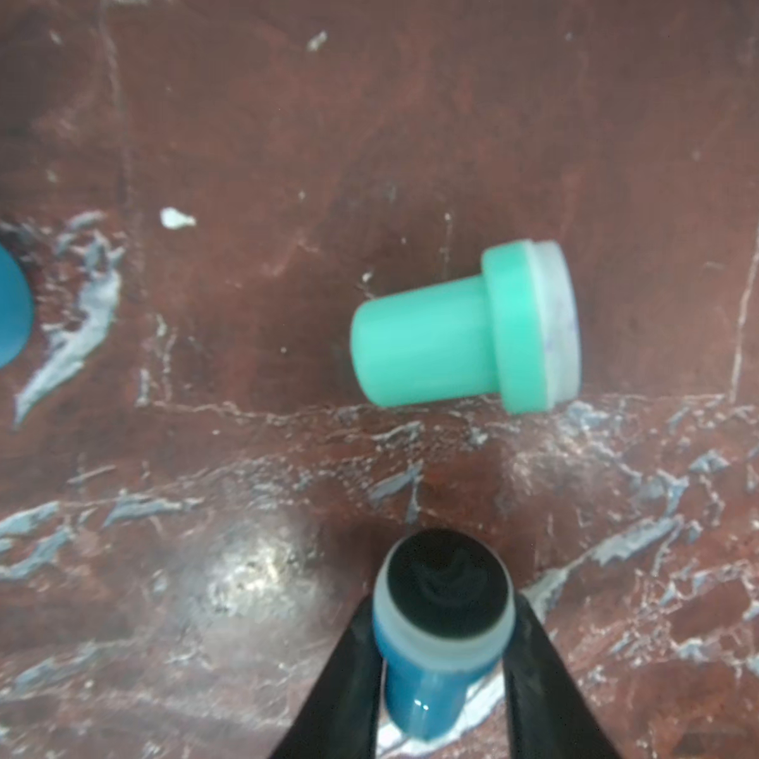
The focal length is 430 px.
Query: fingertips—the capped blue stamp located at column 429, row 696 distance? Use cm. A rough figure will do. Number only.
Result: 2
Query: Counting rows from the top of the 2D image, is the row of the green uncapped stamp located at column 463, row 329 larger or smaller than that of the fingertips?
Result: smaller
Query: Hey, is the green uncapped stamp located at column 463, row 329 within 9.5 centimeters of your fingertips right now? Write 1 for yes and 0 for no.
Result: 1
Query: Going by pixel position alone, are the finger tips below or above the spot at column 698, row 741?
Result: above
